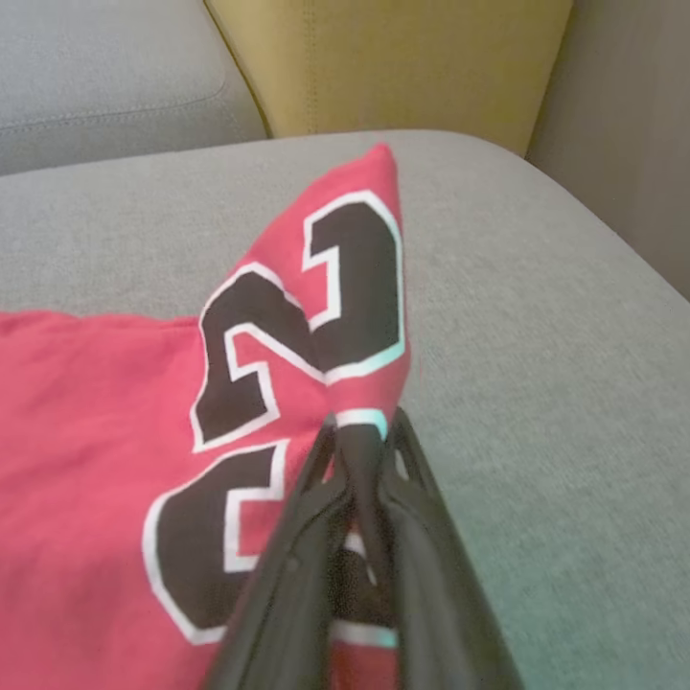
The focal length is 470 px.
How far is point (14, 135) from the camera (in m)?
0.433
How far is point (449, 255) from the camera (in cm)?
26.1
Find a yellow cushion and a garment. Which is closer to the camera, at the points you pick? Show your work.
Yellow cushion: at (352, 63), depth ≈ 44.6 cm
Garment: at (24, 468), depth ≈ 12.4 cm
Compare the depths: 12.4 < 44.6
Answer: garment
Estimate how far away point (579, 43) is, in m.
0.486
